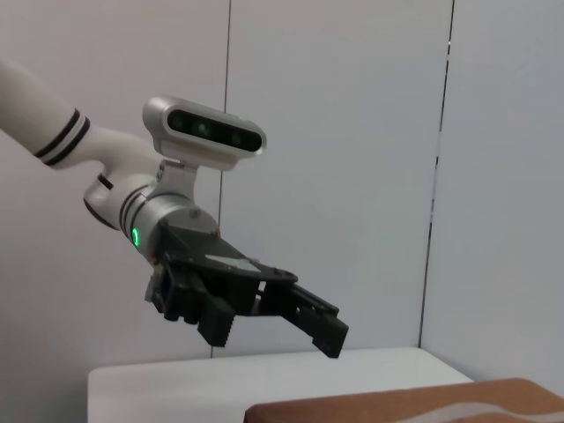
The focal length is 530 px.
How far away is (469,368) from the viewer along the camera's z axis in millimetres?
1008

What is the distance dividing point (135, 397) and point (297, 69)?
611mm

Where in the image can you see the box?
(422, 409)

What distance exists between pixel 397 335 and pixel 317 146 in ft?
1.451

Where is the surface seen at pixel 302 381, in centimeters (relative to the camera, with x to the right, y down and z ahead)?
(2.5, 28.8, 91.6)

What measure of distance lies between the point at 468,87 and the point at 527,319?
1.400 ft

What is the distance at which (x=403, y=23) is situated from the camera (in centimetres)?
100.3

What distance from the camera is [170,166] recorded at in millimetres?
488

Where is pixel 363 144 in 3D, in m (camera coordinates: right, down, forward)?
(0.146, -0.131, 1.029)

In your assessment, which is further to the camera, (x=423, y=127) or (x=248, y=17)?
(x=423, y=127)

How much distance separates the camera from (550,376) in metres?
0.832

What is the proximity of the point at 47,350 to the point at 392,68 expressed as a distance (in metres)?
0.787

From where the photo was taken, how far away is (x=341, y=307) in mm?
1085

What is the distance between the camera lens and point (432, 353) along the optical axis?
110.4cm

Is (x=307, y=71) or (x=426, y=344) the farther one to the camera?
(x=426, y=344)

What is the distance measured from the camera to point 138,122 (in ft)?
2.915

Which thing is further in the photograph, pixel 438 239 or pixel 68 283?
pixel 438 239

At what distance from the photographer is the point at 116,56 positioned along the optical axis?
860 mm
